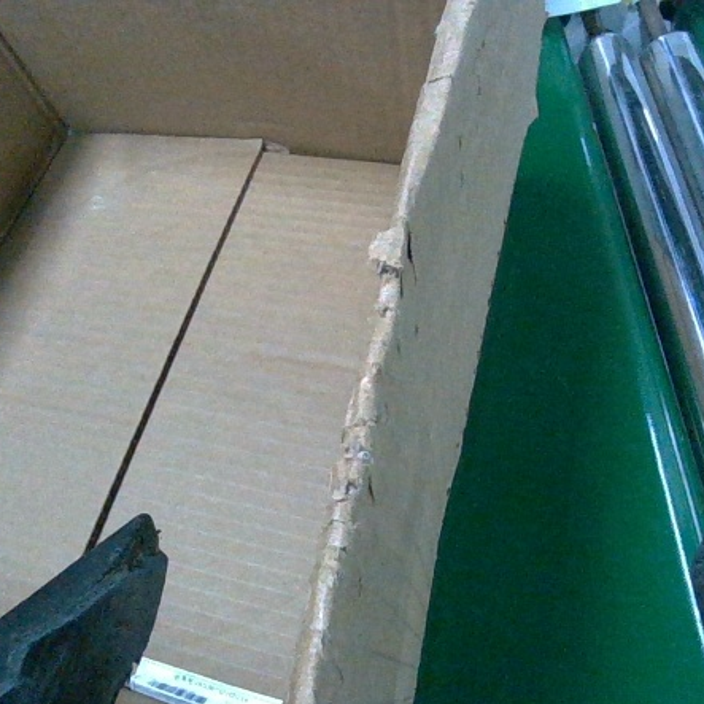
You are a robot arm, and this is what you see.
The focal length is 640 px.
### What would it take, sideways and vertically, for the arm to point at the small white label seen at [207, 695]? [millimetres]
Left by 75 mm, down by 161 mm.

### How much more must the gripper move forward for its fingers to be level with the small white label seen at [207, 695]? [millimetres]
82 mm.

